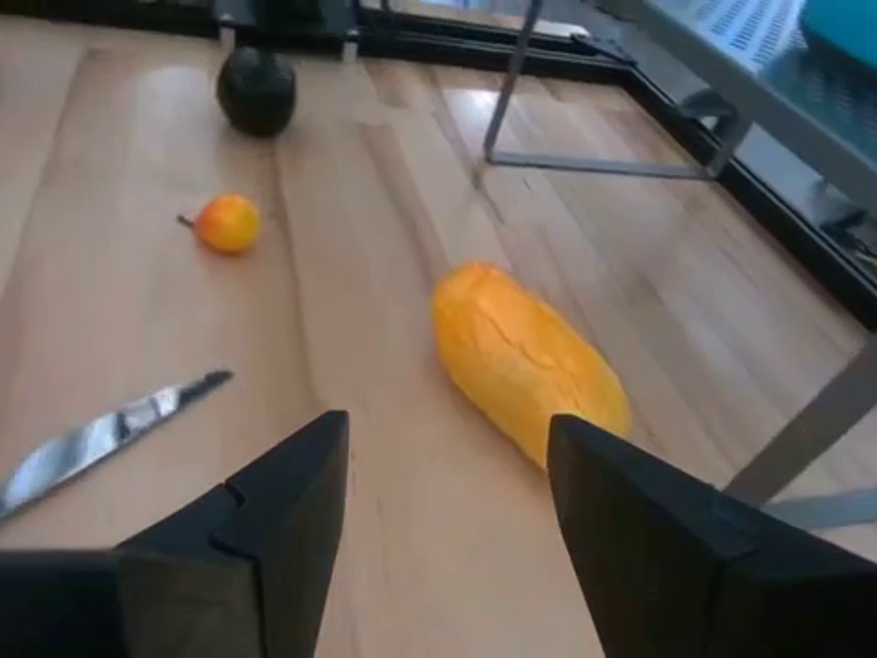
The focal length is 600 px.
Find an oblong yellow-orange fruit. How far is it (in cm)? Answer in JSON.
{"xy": [528, 371], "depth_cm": 24.9}
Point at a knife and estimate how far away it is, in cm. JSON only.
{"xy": [77, 450], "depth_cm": 22.9}
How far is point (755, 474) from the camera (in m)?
0.235
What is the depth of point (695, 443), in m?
0.301
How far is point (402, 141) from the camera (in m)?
0.457
